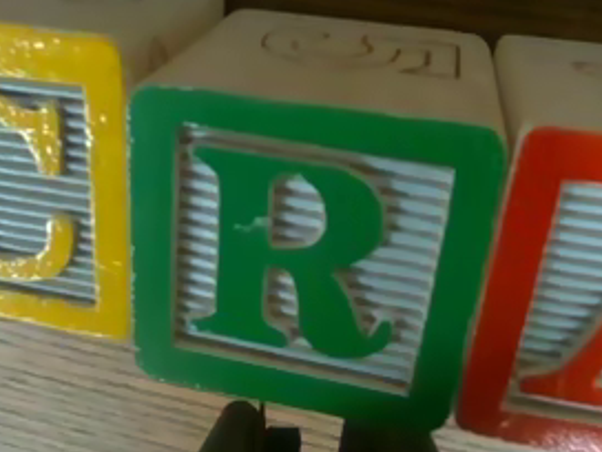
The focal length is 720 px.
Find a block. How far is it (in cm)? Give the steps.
Pixel: (317, 158)
Endpoints: (134, 192), (489, 237)
Apparent size = sqrt((489 - 134)^2 + (237 - 192)^2) = 358 px
Physical size: about 3.0 cm
Depth = focal length * physical size / apparent size = 720 * 3.0 / 358 = 6.0 cm
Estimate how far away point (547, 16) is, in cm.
7.7
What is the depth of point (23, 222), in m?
0.07
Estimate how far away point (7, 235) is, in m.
0.07
